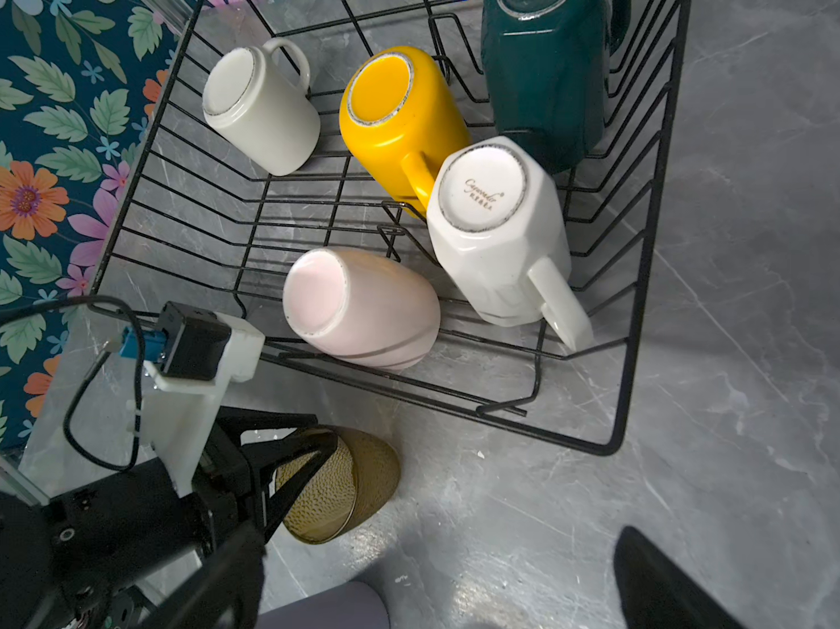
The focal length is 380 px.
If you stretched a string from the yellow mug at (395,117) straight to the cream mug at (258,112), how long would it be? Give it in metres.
0.186m
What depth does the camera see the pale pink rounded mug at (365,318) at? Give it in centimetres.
23.9cm
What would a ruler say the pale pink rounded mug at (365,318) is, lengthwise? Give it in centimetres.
11.9cm
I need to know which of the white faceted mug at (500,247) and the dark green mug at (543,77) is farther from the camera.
the dark green mug
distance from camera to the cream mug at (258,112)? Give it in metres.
0.355m
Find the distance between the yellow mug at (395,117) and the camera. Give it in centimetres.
24.5cm
